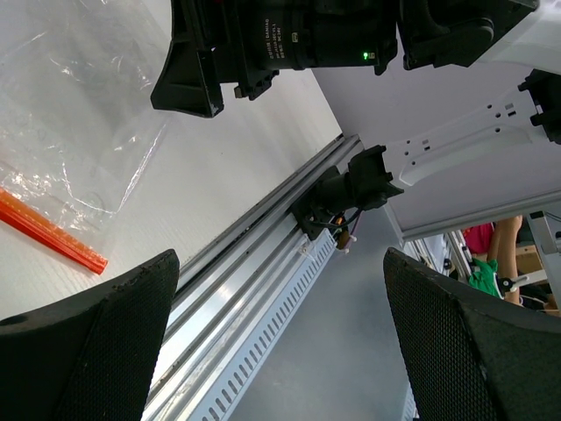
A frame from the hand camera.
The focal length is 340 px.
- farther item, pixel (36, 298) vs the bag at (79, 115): bag at (79, 115)
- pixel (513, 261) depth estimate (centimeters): 139
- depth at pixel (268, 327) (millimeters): 443
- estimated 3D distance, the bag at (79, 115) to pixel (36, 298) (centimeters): 17
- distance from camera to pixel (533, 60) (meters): 0.30
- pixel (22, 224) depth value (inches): 10
